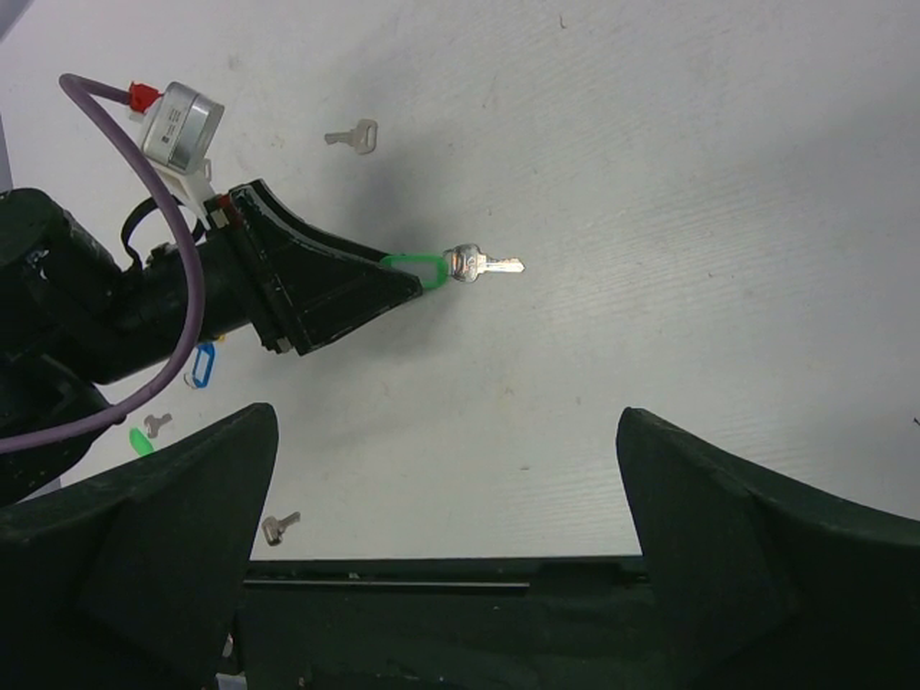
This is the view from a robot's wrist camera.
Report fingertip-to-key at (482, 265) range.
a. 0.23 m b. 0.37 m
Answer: a.
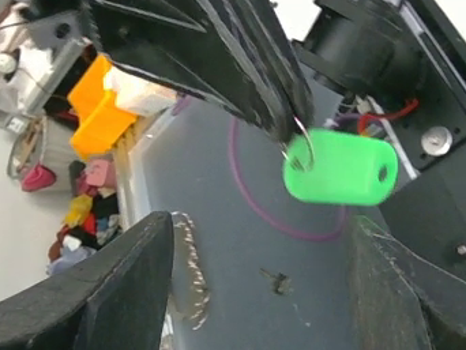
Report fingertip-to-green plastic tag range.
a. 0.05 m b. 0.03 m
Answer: b.
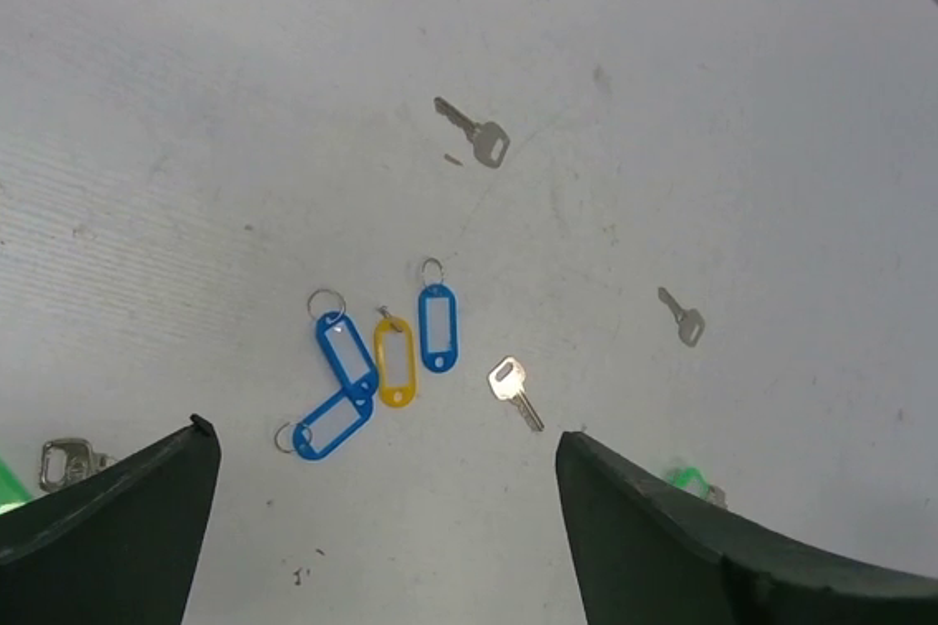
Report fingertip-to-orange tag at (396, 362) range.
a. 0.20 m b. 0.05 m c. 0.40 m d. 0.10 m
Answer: a.
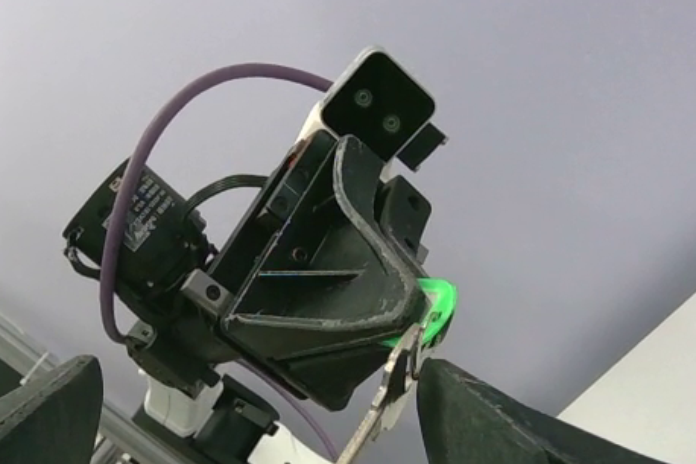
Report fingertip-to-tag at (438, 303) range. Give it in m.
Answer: 0.05 m
